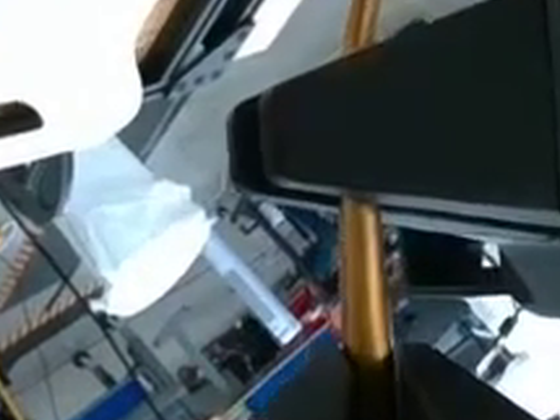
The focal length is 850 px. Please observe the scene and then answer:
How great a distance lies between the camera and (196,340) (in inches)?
201.70

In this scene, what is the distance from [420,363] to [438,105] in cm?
3.2

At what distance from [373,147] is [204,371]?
5062mm

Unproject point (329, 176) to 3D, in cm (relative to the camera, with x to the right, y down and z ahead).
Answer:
(0.6, -0.4, 10.5)

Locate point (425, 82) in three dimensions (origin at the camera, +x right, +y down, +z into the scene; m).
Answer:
(0.019, -0.016, 0.107)

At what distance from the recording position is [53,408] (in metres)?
4.396

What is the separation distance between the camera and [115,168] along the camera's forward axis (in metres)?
2.334

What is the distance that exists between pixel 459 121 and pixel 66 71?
317mm

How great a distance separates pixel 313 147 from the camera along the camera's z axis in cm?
10.5

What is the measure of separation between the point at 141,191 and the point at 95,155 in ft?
0.576

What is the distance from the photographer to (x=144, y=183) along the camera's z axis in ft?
7.616

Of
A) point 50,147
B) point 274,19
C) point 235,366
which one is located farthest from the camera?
point 235,366

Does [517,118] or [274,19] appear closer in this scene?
[517,118]

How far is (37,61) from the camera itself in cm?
39.3

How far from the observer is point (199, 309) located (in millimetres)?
5171

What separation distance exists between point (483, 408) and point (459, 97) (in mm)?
41

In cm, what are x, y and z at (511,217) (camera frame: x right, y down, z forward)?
(3.1, 0.1, 11.3)

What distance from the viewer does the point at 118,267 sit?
2.189m

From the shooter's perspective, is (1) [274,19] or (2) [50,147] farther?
(1) [274,19]

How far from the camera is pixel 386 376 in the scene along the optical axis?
0.339 ft

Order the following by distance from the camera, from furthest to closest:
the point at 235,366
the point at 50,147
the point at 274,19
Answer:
the point at 235,366 → the point at 274,19 → the point at 50,147

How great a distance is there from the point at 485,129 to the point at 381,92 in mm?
14

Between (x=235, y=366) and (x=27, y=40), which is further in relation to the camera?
(x=235, y=366)
